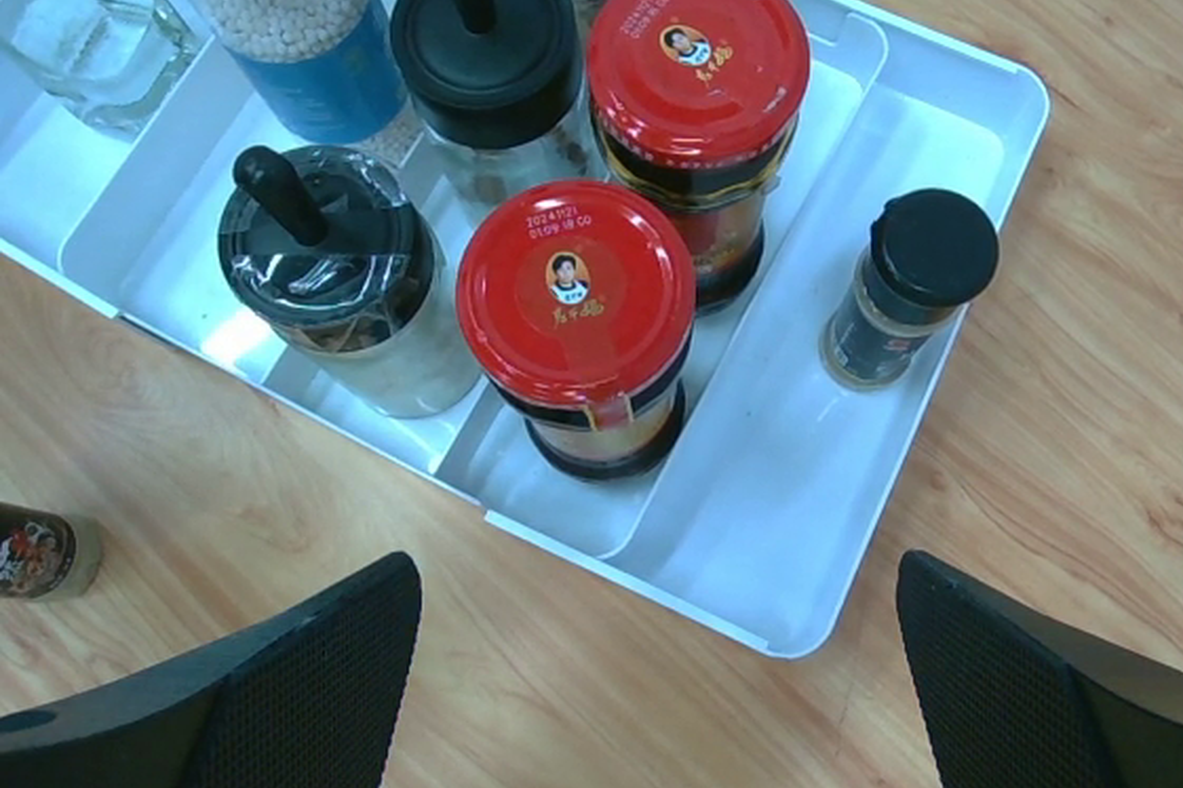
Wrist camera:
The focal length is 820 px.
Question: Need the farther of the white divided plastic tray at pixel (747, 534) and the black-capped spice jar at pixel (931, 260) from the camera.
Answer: white divided plastic tray

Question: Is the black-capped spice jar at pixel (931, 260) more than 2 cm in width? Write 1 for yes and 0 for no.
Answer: 1

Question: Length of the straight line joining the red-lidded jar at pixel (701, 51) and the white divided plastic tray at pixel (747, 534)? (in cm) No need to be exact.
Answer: 19

